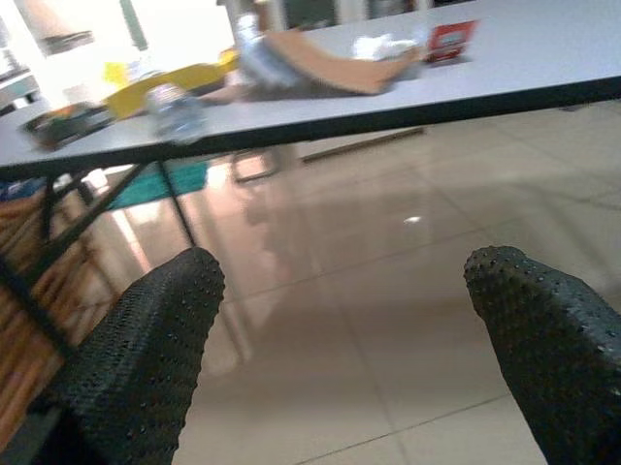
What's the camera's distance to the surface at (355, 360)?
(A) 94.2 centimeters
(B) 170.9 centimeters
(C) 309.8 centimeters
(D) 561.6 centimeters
(A)

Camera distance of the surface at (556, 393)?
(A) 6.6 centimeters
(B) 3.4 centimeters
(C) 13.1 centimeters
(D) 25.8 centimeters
(A)

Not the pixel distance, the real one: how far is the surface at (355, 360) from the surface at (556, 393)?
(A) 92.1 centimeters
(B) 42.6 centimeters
(A)

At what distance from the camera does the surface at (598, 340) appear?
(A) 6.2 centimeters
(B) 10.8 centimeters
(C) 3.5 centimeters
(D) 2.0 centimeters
(A)

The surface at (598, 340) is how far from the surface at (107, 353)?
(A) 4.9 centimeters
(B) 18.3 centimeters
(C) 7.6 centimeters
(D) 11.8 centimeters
(C)

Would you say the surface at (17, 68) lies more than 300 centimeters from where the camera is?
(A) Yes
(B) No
(B)

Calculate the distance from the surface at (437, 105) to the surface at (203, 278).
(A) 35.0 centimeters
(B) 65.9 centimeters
(A)

